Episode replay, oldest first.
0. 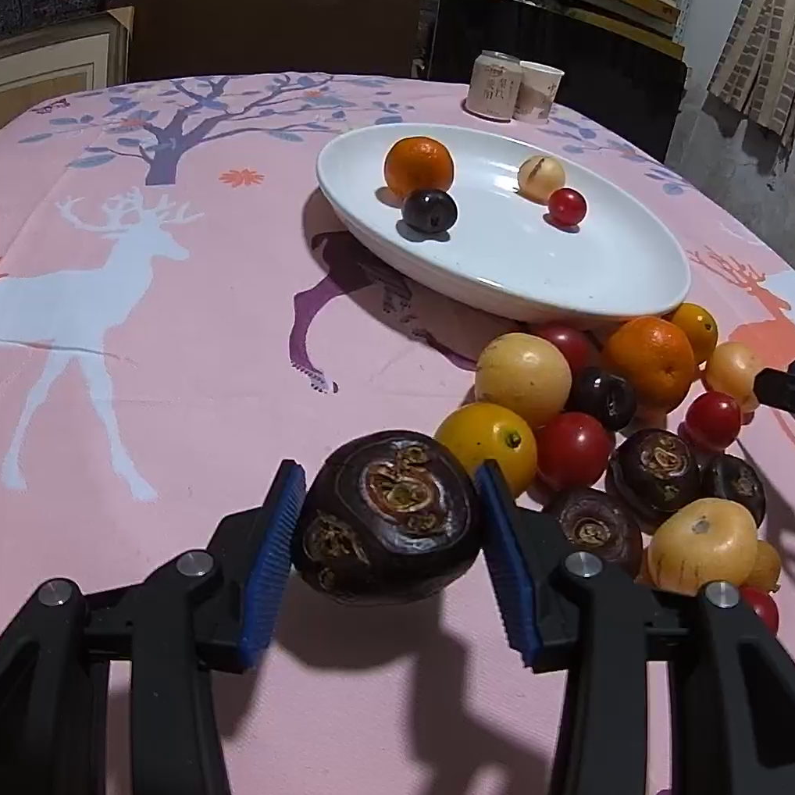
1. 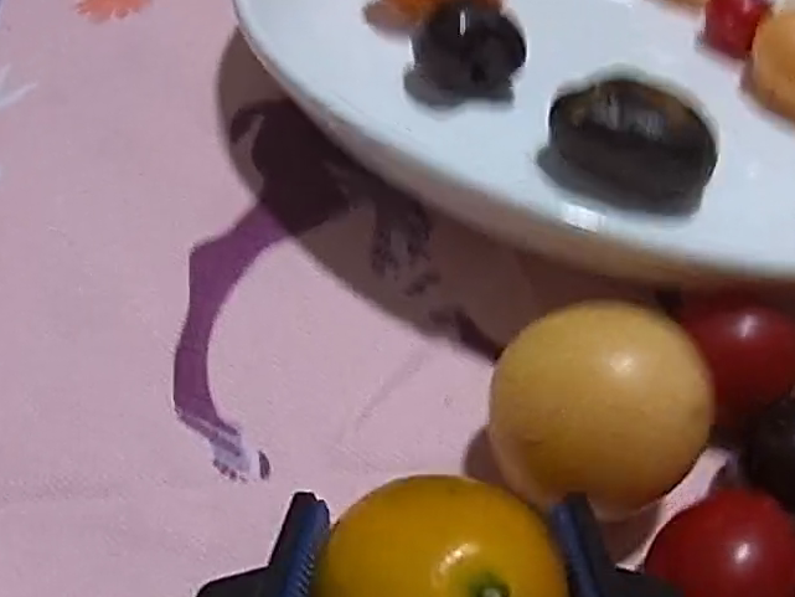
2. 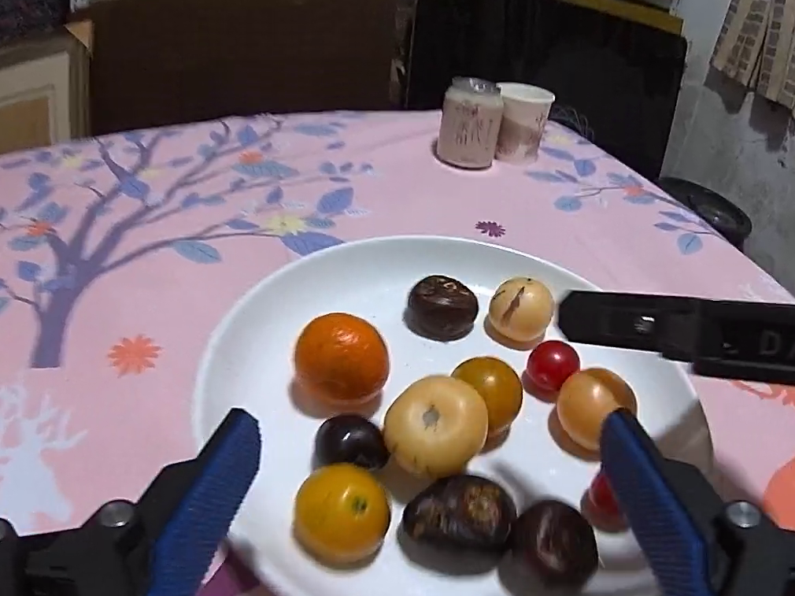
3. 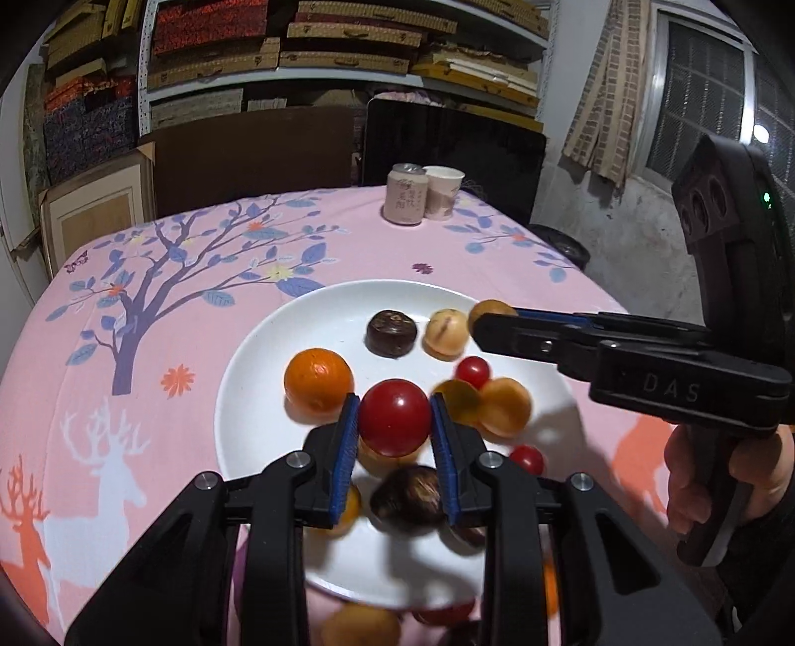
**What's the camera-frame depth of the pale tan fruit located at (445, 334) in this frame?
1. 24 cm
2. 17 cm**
1. 24 cm

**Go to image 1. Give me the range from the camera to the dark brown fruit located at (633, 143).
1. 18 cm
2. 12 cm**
1. 18 cm

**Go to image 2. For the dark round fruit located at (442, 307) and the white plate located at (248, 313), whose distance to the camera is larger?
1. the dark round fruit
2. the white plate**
1. the dark round fruit

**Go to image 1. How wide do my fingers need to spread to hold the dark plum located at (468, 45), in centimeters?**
3 cm.

